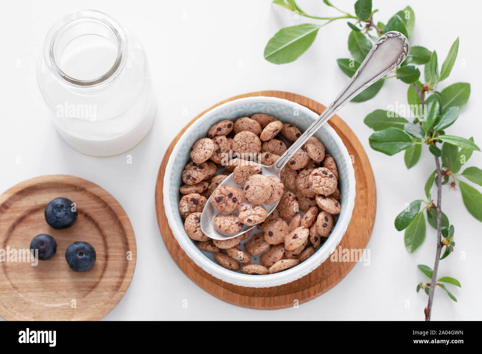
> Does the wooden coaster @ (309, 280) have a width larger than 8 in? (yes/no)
no
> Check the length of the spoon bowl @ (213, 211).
approx. 2.5 in
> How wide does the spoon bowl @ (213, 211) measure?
approx. 1.4 in
